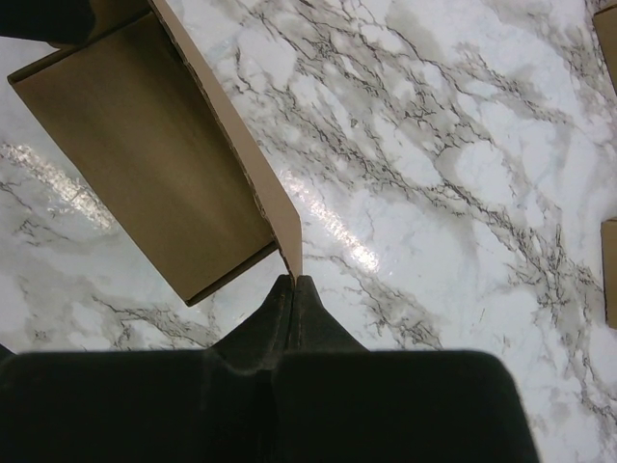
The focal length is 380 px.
Q: The box at (131, 101): left or right of the hand?
A) right
B) left
A: B)
Q: What is the depth gap between the gripper fingertips and the box at (131, 101), along the approach direction only?
A) 15 millimeters
B) 28 millimeters
C) 54 millimeters
A: C)
